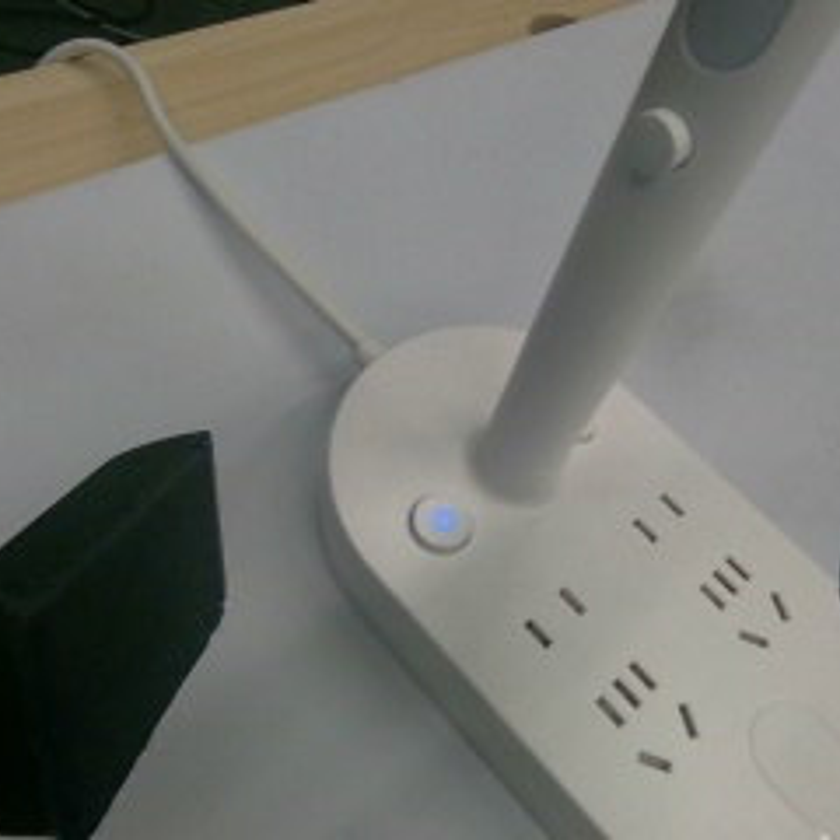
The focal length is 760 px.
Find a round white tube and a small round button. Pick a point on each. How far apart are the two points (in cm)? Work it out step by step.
Round white tube: pixel (743, 47), depth: about 10.0 cm
Small round button: pixel (439, 516), depth: about 19.2 cm
Difference across the image: about 8.5 cm
Depth difference = 19.2 - 10.0 = 9.2 cm
Straight-line distance = sqrt(difference across the image^2 + depth difference^2) = sqrt(8.5^2 + 9.2^2) = 12.5 cm
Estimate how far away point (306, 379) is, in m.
0.245
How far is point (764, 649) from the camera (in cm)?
19.4
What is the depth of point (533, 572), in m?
0.192
